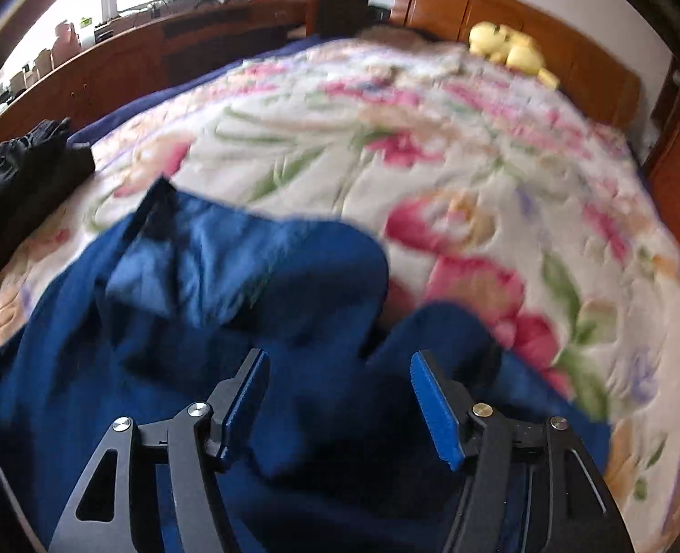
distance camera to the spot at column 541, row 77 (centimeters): 79.6
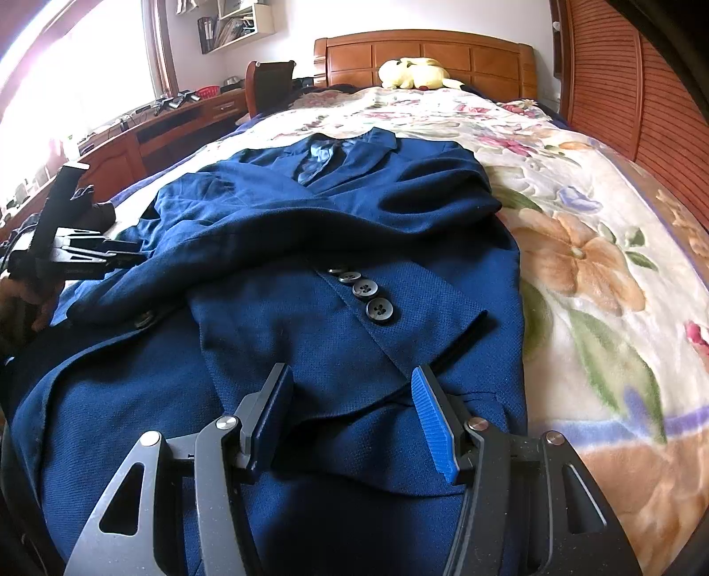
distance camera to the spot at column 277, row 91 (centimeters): 115.4
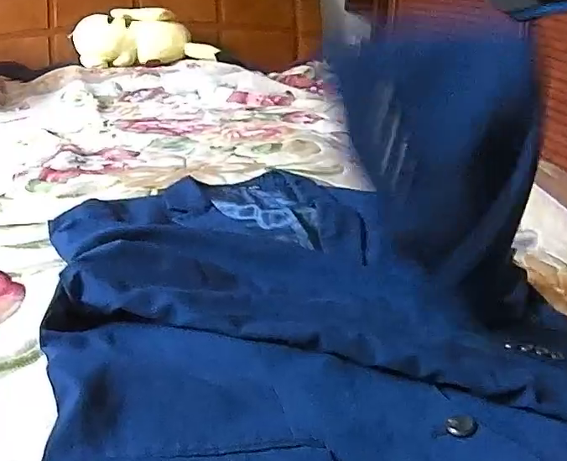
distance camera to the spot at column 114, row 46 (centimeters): 150.9
